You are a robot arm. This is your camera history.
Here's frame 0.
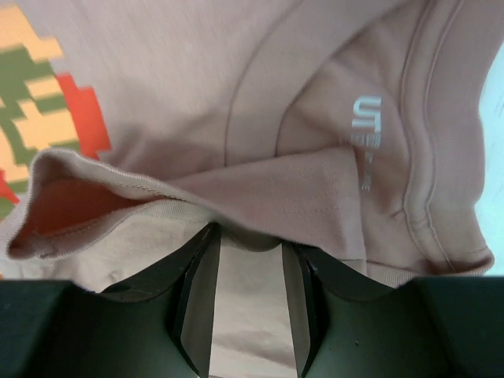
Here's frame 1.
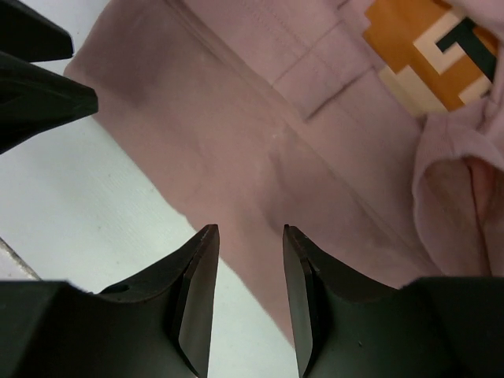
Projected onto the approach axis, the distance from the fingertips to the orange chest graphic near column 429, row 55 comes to 0.06 metres.
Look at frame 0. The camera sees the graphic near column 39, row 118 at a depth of 0.14 metres.
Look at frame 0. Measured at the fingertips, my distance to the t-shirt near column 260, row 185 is 0.03 metres.
